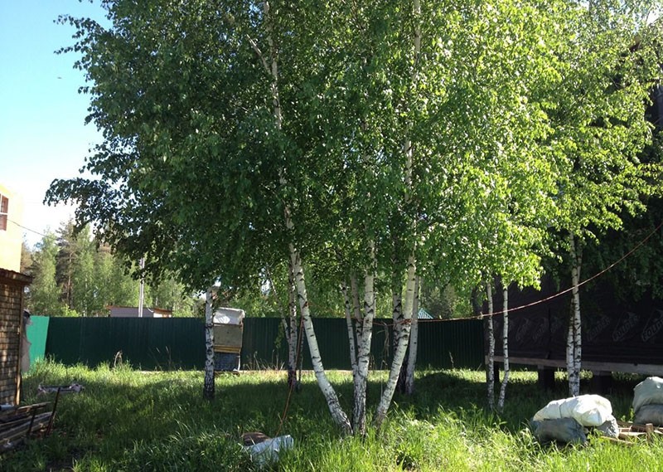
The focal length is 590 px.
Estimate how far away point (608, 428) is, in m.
7.42
